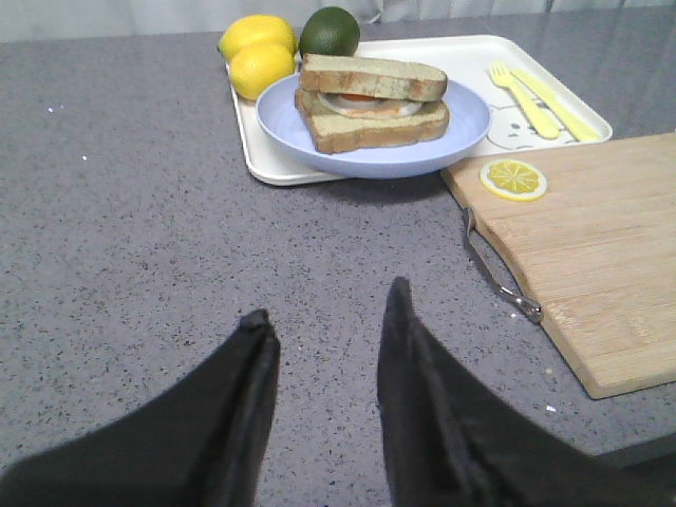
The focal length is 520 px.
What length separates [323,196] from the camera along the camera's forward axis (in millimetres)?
459

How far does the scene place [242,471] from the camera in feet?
0.275

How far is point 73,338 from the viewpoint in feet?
1.118

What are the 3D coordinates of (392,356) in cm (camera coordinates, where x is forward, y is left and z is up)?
(11.5, -1.2, -2.8)

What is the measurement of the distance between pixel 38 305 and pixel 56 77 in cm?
35.5

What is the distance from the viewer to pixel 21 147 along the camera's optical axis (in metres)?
0.498

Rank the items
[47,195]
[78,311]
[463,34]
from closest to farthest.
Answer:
[78,311]
[47,195]
[463,34]

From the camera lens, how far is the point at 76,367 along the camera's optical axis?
32.5 centimetres

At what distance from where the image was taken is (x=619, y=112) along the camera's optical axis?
0.594 meters

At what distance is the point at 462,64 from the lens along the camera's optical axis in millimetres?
665

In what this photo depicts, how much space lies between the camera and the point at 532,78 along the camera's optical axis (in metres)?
0.635

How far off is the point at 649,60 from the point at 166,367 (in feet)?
2.357

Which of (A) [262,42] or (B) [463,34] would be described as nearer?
(A) [262,42]

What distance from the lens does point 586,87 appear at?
63.8 cm

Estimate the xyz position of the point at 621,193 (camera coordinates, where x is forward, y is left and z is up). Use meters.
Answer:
(0.452, -0.245, 0.031)

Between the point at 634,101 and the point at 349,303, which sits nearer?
the point at 349,303

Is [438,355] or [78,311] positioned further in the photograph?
[78,311]

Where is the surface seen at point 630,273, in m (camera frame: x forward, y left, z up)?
(0.382, -0.213, -0.031)

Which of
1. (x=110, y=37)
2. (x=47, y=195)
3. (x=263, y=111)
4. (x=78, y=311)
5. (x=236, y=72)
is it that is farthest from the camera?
(x=110, y=37)

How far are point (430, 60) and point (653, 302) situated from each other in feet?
1.380

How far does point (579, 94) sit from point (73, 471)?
67.6 cm

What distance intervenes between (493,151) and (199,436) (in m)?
0.497

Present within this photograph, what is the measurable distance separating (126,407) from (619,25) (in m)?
0.840
